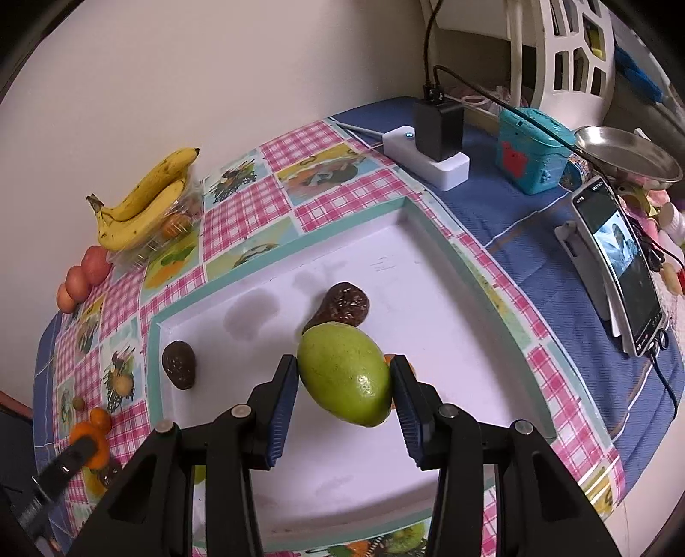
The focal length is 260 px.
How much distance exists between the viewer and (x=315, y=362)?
0.336 feet

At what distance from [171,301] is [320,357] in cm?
25.5

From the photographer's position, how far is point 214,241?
0.962 feet

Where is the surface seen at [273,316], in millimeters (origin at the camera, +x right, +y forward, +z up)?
(-59, 225, -20)

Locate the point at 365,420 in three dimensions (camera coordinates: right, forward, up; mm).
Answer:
(10, 95, -50)

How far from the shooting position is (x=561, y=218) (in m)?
0.206

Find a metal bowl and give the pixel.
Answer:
(625,154)

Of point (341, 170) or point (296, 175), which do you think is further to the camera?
point (296, 175)

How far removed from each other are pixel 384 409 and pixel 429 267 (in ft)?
0.480

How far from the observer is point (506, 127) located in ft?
0.664

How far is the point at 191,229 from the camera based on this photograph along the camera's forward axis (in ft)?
1.095

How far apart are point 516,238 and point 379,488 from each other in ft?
0.794

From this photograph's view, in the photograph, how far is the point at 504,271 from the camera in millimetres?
197

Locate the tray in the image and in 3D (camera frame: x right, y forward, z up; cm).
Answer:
(428, 317), at (6.7, 19.2, -1.8)

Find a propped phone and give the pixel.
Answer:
[617, 265]

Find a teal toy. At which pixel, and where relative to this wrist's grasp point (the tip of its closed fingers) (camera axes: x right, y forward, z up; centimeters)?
(531, 150), offset (19.7, 5.9, 18.6)

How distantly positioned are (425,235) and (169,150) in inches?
17.93

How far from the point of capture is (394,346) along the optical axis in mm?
188

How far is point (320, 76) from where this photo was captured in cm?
35.4

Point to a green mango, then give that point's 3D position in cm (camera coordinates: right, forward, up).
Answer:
(345, 372), at (0.2, 9.6, -3.0)

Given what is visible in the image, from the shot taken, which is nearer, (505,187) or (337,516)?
(337,516)

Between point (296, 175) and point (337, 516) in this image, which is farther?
point (296, 175)
